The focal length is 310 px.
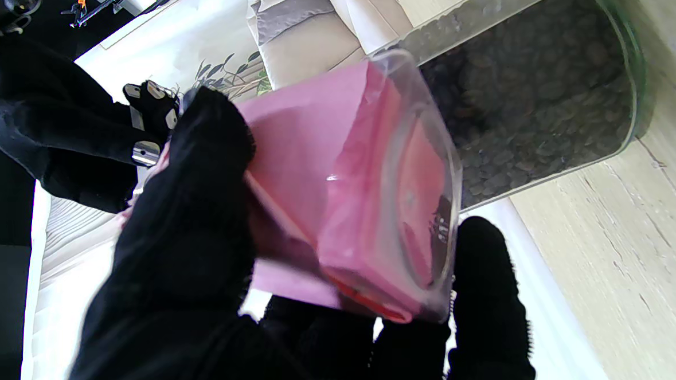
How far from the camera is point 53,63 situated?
19.3 centimetres

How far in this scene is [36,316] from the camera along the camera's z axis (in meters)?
0.749

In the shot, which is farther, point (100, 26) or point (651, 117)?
point (100, 26)

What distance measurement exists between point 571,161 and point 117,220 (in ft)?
2.828

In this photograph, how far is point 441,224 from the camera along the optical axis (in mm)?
101

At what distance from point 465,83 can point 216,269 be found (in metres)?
0.147

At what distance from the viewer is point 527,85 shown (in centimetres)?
15.2

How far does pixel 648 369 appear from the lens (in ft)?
0.899

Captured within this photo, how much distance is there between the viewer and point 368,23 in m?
0.665

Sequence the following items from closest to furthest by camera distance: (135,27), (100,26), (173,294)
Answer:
(173,294), (135,27), (100,26)

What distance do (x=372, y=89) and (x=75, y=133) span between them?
18.0cm

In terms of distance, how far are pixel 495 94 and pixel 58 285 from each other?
102.5 centimetres

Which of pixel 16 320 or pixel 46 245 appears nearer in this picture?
pixel 46 245

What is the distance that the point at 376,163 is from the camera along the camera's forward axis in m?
0.080

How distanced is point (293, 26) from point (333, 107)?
2.415ft

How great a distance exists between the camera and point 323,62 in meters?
0.659

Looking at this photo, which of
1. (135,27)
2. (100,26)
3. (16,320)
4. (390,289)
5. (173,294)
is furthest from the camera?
(100,26)

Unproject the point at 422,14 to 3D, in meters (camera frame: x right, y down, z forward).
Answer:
(0.134, -0.281, 0.508)

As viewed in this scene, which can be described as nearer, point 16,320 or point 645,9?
point 645,9

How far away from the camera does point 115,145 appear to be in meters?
0.179

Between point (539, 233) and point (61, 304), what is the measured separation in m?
1.010

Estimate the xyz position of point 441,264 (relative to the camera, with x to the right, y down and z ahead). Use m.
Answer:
(0.032, 0.023, 0.098)

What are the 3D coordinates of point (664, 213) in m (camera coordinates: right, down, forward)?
(0.180, 0.013, 0.177)
